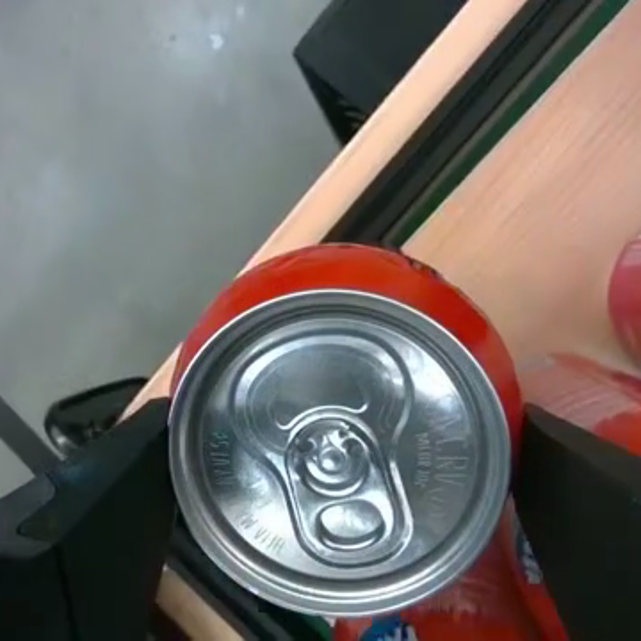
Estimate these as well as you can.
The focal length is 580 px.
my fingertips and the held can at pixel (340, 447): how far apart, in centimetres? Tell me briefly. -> The gap is 2.2cm.
